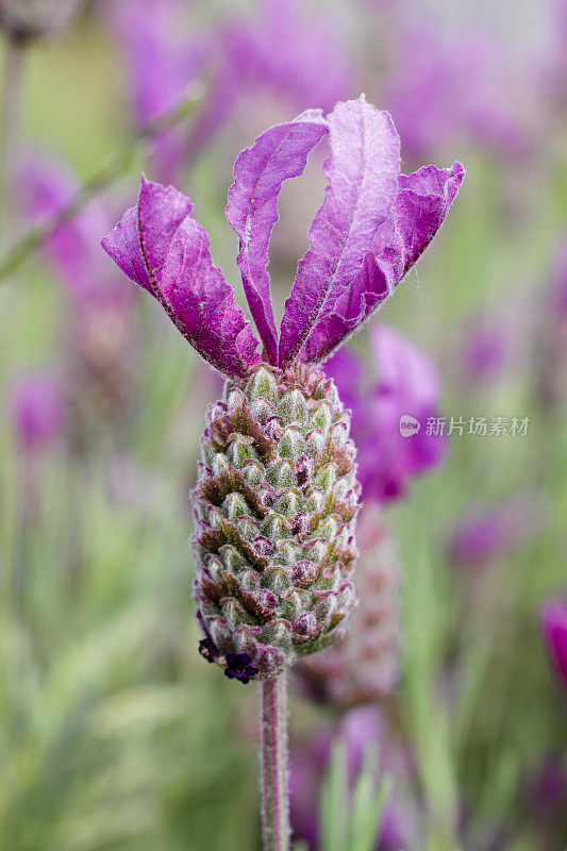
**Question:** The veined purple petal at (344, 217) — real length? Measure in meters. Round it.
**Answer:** 0.02 meters

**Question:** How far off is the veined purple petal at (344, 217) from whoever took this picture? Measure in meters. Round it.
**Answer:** 0.12 meters

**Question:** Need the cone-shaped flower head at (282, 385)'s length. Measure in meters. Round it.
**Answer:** 0.05 meters

